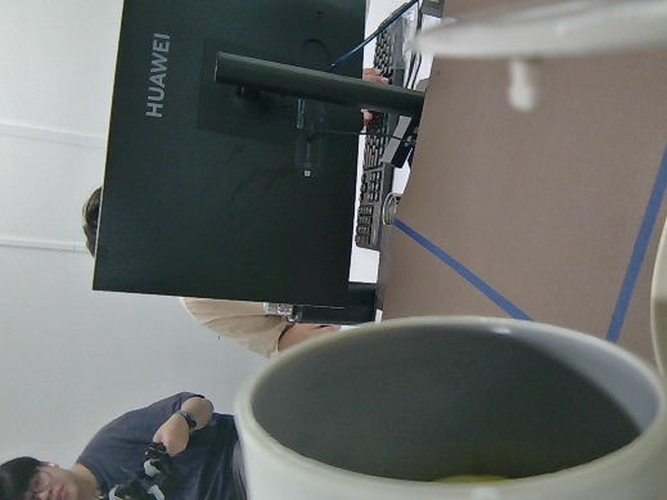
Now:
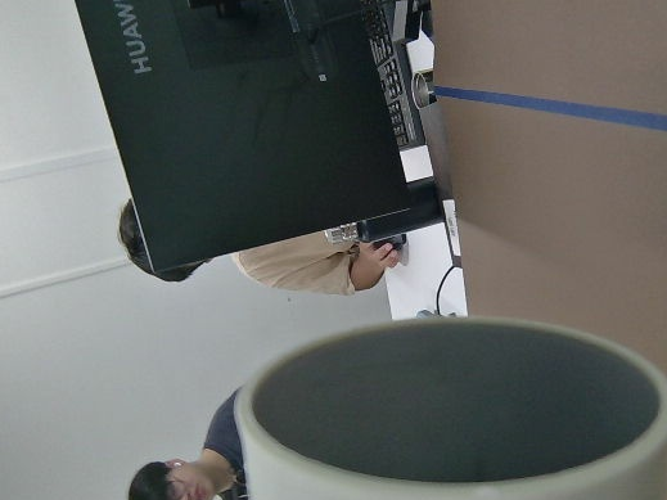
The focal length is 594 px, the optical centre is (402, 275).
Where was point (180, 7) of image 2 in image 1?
[208, 74]
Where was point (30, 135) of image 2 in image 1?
[32, 101]
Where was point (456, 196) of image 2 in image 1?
[385, 311]
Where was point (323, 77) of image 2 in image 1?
[307, 173]
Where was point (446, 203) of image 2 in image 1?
[378, 312]
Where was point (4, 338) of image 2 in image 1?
out of view
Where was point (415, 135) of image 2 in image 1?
[376, 240]
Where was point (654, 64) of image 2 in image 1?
[544, 283]
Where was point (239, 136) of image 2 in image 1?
[216, 197]
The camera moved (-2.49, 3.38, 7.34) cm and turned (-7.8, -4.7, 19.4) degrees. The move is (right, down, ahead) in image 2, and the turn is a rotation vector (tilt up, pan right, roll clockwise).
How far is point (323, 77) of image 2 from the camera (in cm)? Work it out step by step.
In image 1: (307, 173)
Lens distortion: small
With the camera's turn undone = (307, 173) rotated by (7.8, 4.7, -19.4) degrees = (311, 121)
Parallax in y = 121 - 77 = 44 px
Pixels from centre = 121 - 275 = -154 px
Depth = (focal length × move down - pixels from centre × move ahead) / parallax = (594 × 3.38 - (-154) × 7.34) / 44 = (2007.72 - (-1130.36)) / 44 = 3138.08 / 44 = 71.3 cm
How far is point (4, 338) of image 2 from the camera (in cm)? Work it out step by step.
In image 1: out of view, so can't triangulate
Estimated depth ≈ 227.1 cm
